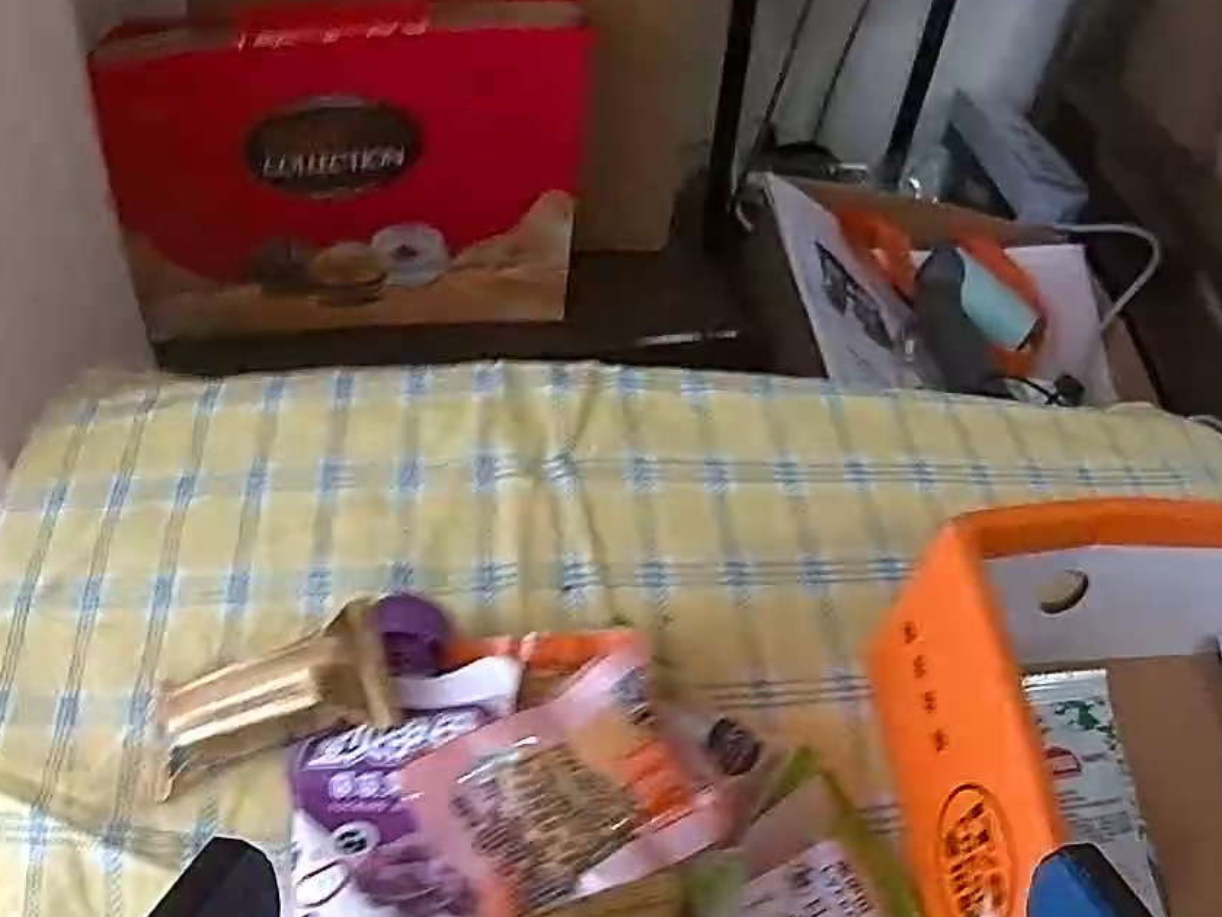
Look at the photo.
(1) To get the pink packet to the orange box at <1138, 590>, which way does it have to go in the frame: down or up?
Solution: Up
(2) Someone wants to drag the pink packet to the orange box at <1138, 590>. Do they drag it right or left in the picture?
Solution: Right
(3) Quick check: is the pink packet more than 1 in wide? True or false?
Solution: True
